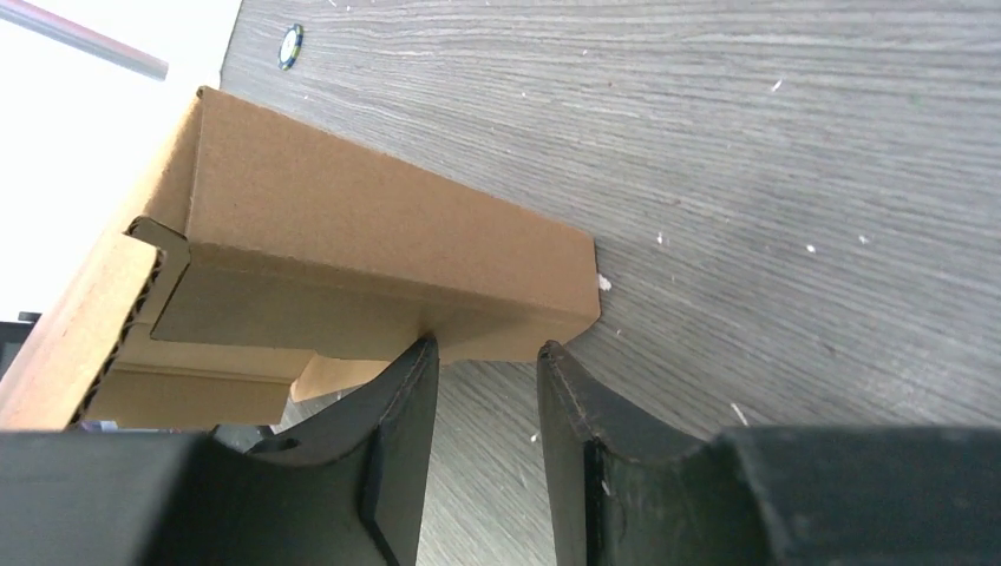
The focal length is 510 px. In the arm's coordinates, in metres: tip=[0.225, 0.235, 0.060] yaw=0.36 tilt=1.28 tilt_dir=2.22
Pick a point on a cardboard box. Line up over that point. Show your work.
Cardboard box: at (293, 252)
Going straight down, the gripper lands at: (484, 351)
Error right in the picture ~ 0.012 m, after correcting for the viewing angle (in raw pixels, the point is left of the landing spot)
Error up in the picture ~ 0.009 m
Picture right, in the arm's axes = (cos(yaw), sin(yaw)) = (cos(0.36), sin(0.36)) = (0.936, 0.352)
Picture up, in the arm's axes = (-sin(yaw), cos(yaw)) = (-0.352, 0.936)
Move = error right * picture right + error up * picture up = 0.012 * (0.936, 0.352) + 0.009 * (-0.352, 0.936) = (0.008, 0.013) m
New position = tip + move = (0.225, 0.235) + (0.008, 0.013) = (0.233, 0.248) m
Distance to move = sqrt(0.008**2 + 0.013**2) = 0.015 m
Lined up to begin with (within 0.02 m)? 0.015 < 0.02, so yes
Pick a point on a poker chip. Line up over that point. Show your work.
Poker chip: at (293, 35)
Going straight down, the gripper lands at: (484, 351)
Error right in the picture ~ -0.263 m
Error up in the picture ~ 0.306 m
Picture right, in the arm's axes = (cos(yaw), sin(yaw)) = (cos(0.36), sin(0.36)) = (0.936, 0.352)
Picture up, in the arm's axes = (-sin(yaw), cos(yaw)) = (-0.352, 0.936)
Move = error right * picture right + error up * picture up = -0.263 * (0.936, 0.352) + 0.306 * (-0.352, 0.936) = (-0.354, 0.194) m
New position = tip + move = (0.225, 0.235) + (-0.354, 0.194) = (-0.129, 0.429) m
Distance to move = sqrt((-0.354)**2 + 0.194**2) = 0.404 m
Lined up to begin with (within 0.02 m)? 0.404 >= 0.02, so no
